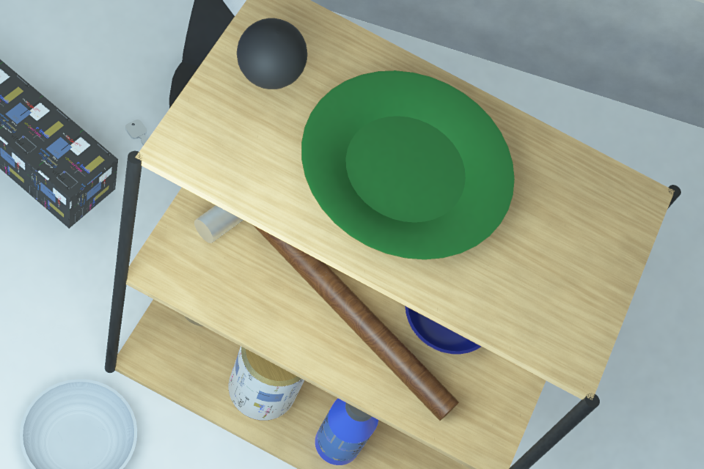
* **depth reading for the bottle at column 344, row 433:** 1.25m
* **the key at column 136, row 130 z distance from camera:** 1.47m
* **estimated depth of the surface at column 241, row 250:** 1.18m
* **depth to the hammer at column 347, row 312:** 1.15m
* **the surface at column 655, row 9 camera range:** 1.66m
